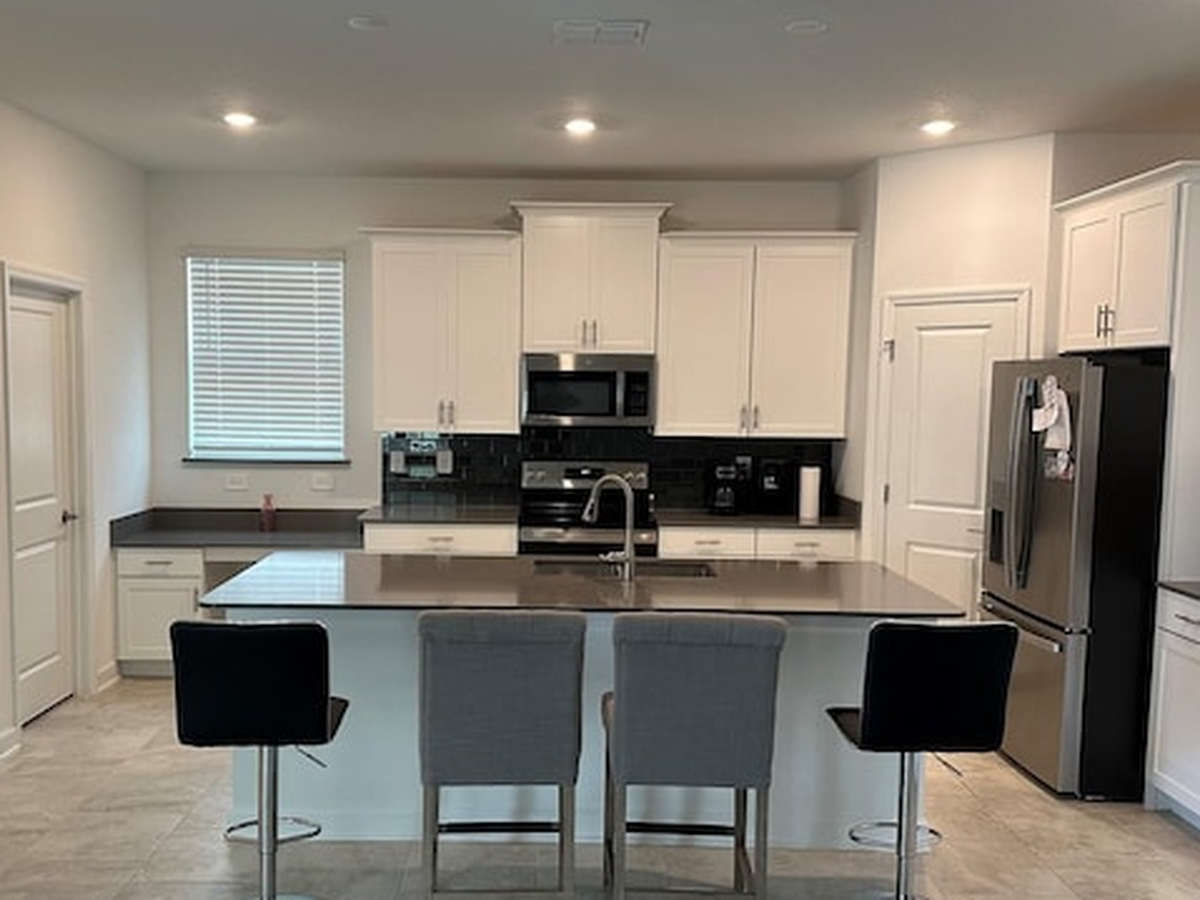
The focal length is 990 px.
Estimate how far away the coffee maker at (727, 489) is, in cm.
579.3
